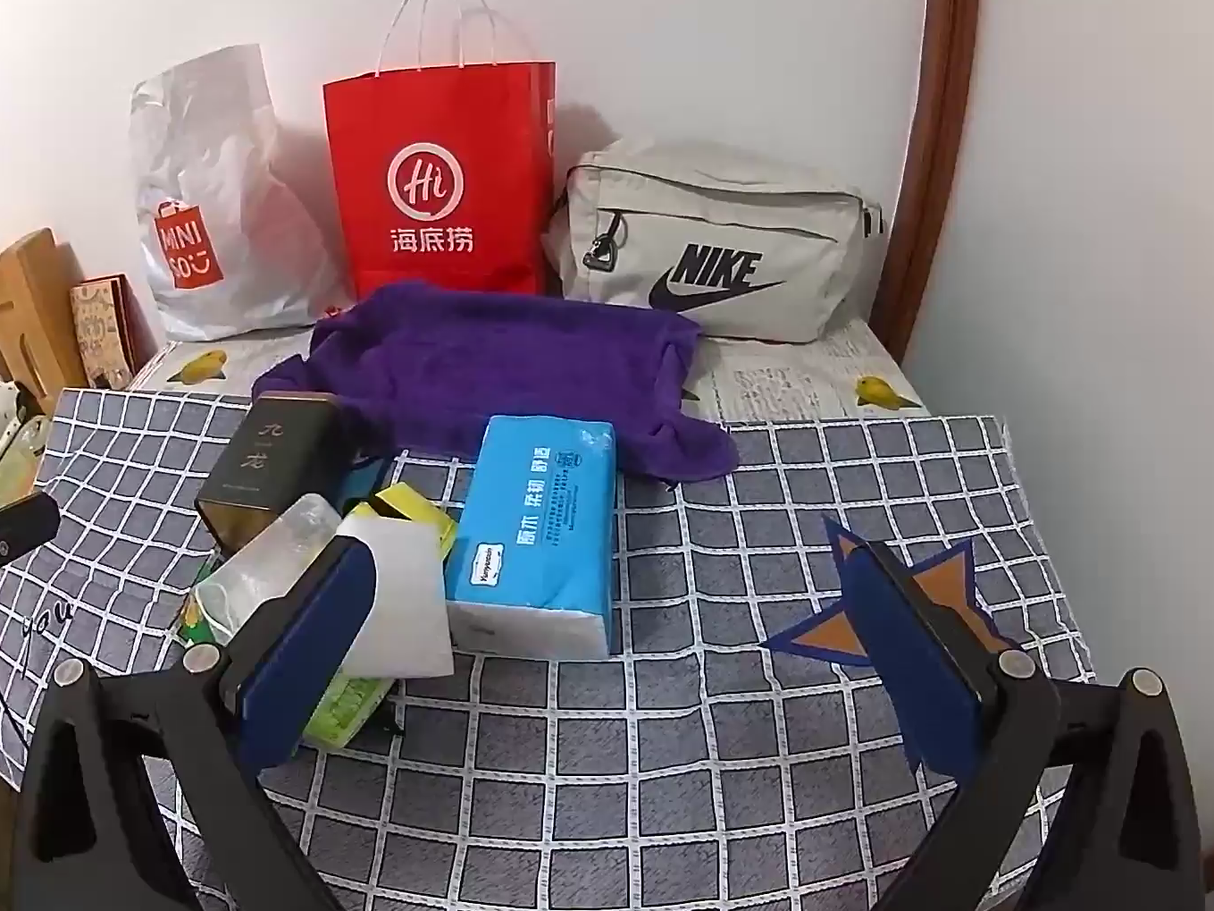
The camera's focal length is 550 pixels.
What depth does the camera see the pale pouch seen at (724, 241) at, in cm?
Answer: about 54.8 centimetres
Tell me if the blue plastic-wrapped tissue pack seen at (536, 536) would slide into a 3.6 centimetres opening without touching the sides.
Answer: nope
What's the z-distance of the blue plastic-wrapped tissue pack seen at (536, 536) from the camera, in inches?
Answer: about 11.5 inches
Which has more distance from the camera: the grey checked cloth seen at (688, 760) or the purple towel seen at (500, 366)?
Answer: the purple towel
